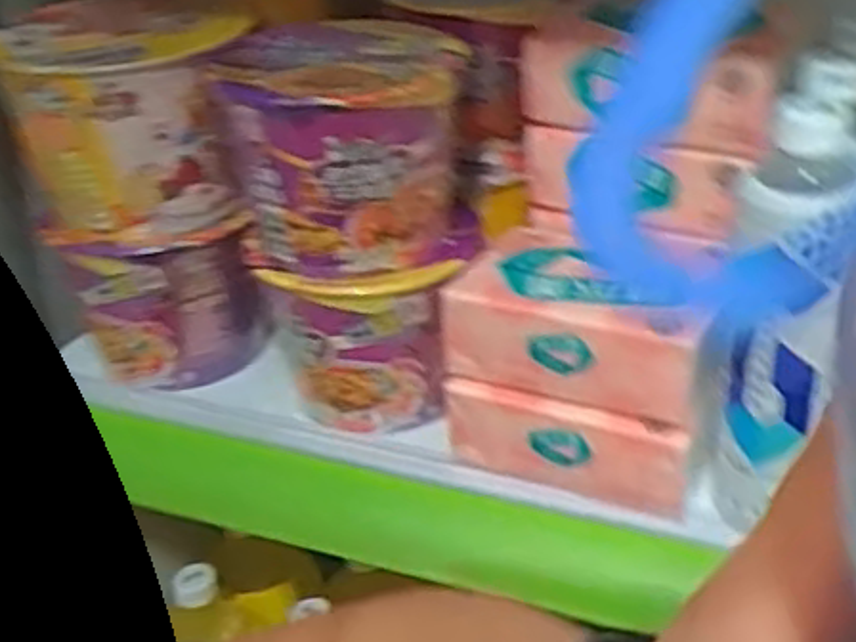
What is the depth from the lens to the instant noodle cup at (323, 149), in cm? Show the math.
Edges: (206, 67), (468, 67)
Real span parallel to the image plane ~ 14.2 cm
Span in the image = 468 - 206 = 262 px
Focal length ~ 1110 px
Depth = focal length * real span / span in the image = 1110 * 14.2 / 262 = 60.2 cm
